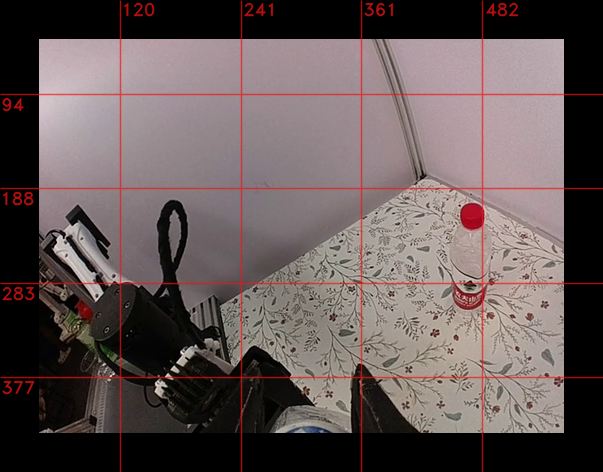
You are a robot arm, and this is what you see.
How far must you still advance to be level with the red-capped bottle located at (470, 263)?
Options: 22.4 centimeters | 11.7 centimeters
22.4 centimeters

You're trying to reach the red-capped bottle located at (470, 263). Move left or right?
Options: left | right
right

